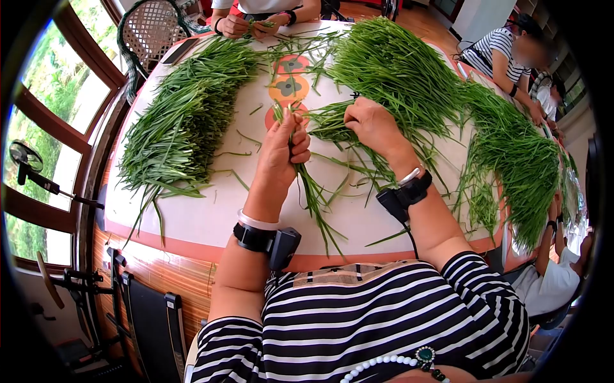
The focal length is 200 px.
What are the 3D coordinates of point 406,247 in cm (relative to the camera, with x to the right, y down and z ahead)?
(19.6, 12.5, 32.4)

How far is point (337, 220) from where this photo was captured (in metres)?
0.347

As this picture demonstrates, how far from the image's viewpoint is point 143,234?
0.333 metres

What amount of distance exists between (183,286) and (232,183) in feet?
3.435

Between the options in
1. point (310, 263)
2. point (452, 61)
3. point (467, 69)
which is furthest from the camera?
point (452, 61)

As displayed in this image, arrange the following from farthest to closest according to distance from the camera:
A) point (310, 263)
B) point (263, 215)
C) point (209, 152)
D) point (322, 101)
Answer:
1. point (322, 101)
2. point (209, 152)
3. point (310, 263)
4. point (263, 215)

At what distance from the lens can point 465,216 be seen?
0.344 m

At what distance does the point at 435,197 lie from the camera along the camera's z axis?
0.270 metres

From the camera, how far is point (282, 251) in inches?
10.82

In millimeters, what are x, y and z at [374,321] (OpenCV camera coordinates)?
(79, 156, 169)

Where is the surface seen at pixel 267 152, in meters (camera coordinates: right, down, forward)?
(-0.054, -0.044, 0.283)

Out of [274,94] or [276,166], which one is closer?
[276,166]

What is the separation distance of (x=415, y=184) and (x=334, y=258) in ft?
0.618

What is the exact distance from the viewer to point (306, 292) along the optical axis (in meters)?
0.227

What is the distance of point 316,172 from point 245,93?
268mm

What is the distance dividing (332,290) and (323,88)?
0.417 meters

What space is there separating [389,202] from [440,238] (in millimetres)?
114

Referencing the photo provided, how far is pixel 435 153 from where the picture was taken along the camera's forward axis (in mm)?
378

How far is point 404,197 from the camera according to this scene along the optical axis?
307mm

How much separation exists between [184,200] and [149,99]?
42.0 centimetres

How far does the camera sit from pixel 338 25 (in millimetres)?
531

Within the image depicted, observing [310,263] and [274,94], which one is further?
[274,94]

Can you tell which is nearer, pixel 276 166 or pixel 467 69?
pixel 276 166
